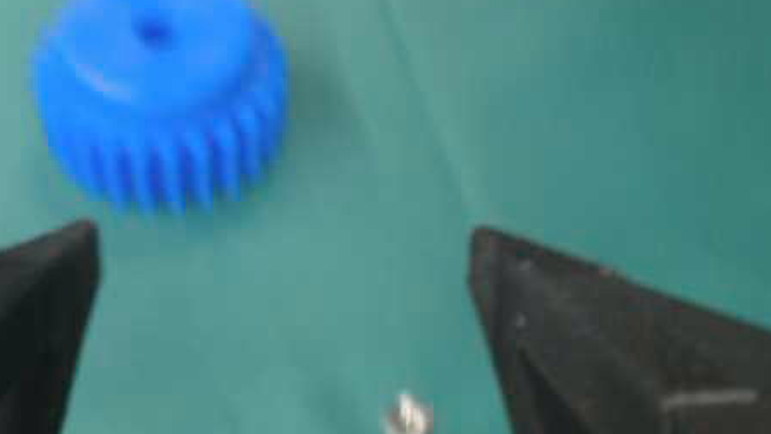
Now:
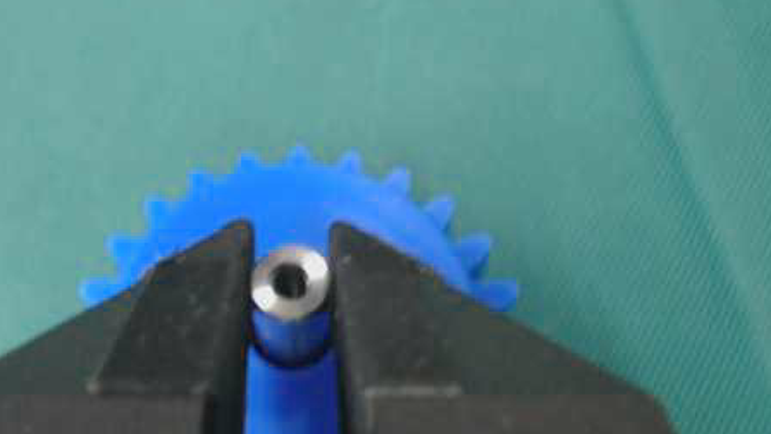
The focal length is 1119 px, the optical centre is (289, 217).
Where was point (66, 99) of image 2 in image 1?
out of view
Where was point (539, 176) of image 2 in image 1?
[306, 11]
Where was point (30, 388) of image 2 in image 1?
on the gripper
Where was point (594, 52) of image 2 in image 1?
out of view
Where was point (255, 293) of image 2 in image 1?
moved
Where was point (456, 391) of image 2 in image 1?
on the gripper
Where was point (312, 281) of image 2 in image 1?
moved
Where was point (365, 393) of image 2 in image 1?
on the gripper
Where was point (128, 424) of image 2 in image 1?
on the gripper
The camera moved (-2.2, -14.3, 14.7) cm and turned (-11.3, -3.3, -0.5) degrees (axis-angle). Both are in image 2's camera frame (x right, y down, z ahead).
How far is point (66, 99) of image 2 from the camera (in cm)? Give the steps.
Match in image 1: out of view, so can't triangulate
Depth by eye ≈ 24.6 cm
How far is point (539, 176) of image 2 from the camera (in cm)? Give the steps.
Match in image 1: (306, 11)
Lens distortion: small
Corrected for the turn = (306, 11) rotated by (11.3, 3.3, 0.5) degrees = (377, -230)
Disparity in y = -230 − 176 = -406 px
Pixels from centre = -230 − 217 = -447 px
Depth = (focal length × move down − pixels from centre × move ahead) / disparity = (1119 × (-14.3) − (-447) × 14.7) / (-406) = (-16001.7 − (-6570.9)) / (-406) = -9430.8 / (-406) = 23.2 cm
